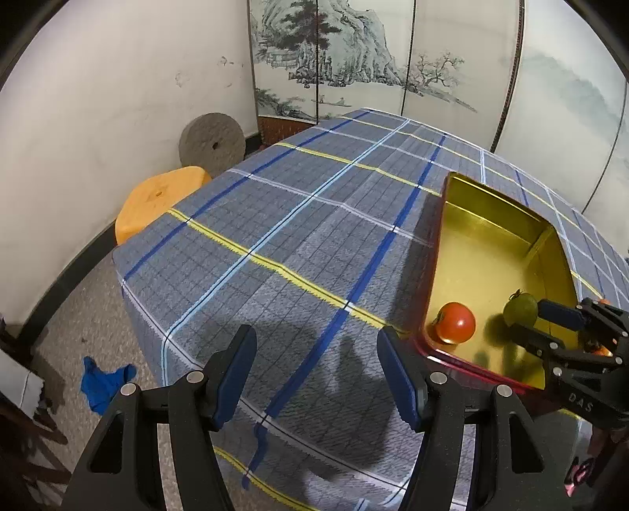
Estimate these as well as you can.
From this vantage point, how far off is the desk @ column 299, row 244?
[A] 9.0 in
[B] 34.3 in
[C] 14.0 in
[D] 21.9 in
[A]
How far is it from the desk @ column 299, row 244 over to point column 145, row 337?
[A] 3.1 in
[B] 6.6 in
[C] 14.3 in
[B]
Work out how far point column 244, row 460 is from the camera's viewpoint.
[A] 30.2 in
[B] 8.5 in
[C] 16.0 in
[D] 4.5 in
[D]
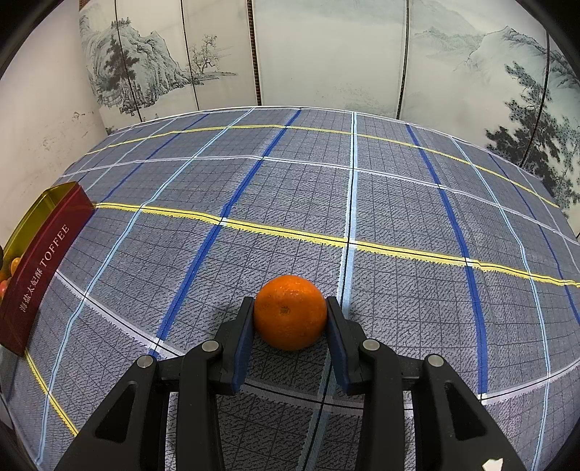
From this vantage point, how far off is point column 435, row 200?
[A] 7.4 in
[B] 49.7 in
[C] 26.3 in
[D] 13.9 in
[A]
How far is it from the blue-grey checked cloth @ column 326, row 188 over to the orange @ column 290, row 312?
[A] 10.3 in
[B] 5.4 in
[B]
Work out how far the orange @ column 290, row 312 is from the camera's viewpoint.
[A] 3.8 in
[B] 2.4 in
[A]
